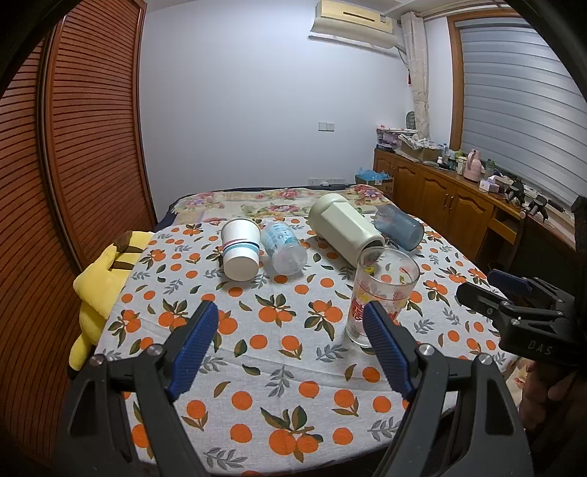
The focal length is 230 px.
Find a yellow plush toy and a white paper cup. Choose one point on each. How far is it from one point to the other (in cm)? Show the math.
Yellow plush toy: pixel (113, 265), depth: about 48.5 cm
White paper cup: pixel (241, 236), depth: about 33.7 cm
Gap across the image: about 43.0 cm
Depth gap = 48.5 - 33.7 = 14.8 cm
Distance = sqrt(gap across the image^2 + depth gap^2) = sqrt(43.0^2 + 14.8^2) = 45.5 cm
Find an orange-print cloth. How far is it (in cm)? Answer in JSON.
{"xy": [284, 394], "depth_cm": 18.9}
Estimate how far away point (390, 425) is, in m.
0.151
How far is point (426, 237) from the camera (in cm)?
47.4
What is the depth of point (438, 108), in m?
1.582
